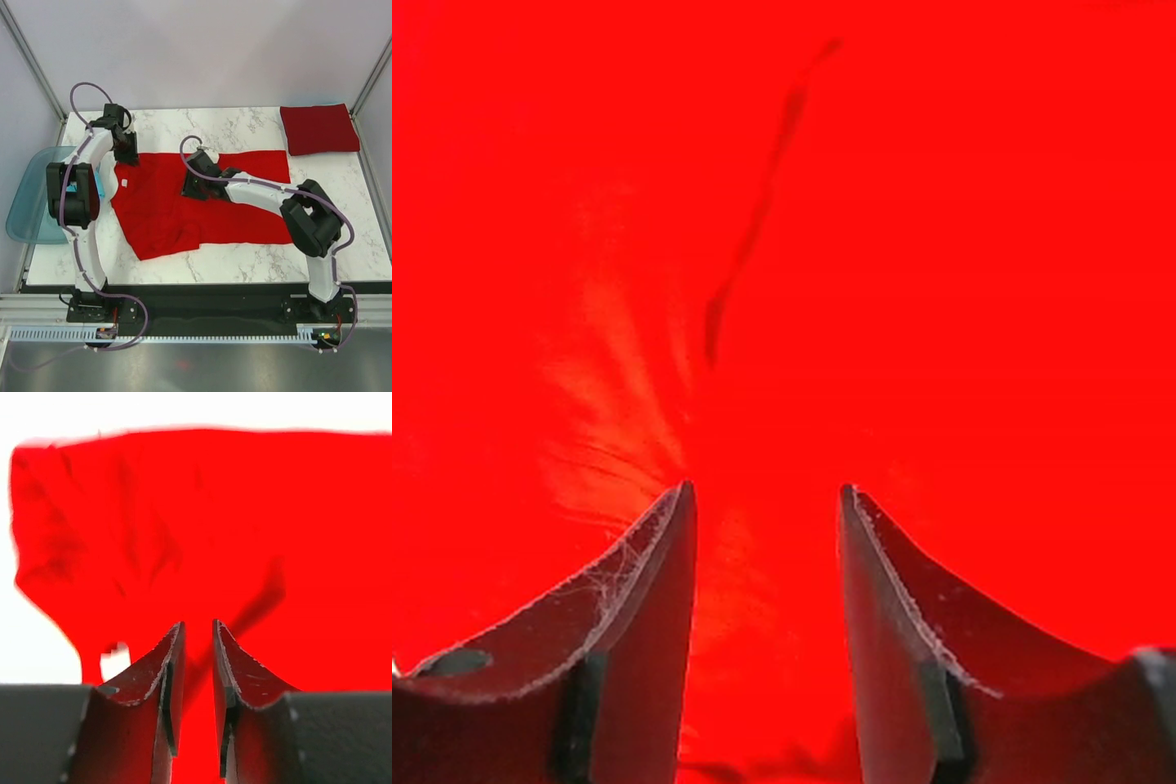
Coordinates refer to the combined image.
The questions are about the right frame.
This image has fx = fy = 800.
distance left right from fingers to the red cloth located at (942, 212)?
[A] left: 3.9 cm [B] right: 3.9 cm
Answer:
B
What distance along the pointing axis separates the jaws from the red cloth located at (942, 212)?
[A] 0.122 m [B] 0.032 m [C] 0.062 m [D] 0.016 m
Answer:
C
